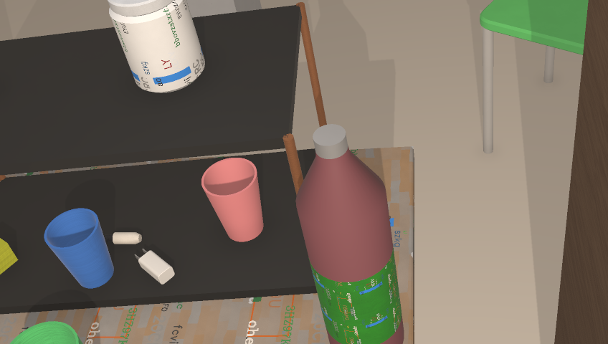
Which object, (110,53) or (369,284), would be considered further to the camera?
(110,53)

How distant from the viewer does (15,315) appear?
1010 mm

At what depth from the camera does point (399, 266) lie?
0.965 m

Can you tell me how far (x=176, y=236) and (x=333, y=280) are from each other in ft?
1.142

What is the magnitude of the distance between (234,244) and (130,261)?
0.143 metres

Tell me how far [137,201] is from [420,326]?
3.167 feet

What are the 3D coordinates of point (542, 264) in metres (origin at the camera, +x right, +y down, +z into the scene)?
(0.599, 0.233, 1.927)

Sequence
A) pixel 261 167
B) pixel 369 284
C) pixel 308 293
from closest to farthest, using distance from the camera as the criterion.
pixel 369 284 → pixel 308 293 → pixel 261 167

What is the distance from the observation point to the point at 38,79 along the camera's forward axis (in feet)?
3.086

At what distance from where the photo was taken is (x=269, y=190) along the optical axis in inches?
42.68

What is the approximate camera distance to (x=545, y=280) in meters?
1.891

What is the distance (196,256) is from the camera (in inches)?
39.95

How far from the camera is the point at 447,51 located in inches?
104.39

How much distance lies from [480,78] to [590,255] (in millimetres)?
1566

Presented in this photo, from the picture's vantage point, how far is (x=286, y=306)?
3.111 feet

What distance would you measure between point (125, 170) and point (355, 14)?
190.9 cm

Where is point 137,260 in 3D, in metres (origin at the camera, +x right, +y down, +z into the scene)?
(-0.223, 0.118, 1.026)

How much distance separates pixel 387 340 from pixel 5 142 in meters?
0.478

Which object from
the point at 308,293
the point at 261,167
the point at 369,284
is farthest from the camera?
the point at 261,167

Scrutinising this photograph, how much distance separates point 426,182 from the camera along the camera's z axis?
220.5cm

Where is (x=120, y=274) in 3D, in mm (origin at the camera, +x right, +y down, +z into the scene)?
(-242, 136, 1012)

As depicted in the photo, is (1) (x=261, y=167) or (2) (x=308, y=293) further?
(1) (x=261, y=167)

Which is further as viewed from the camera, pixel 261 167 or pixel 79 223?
pixel 261 167
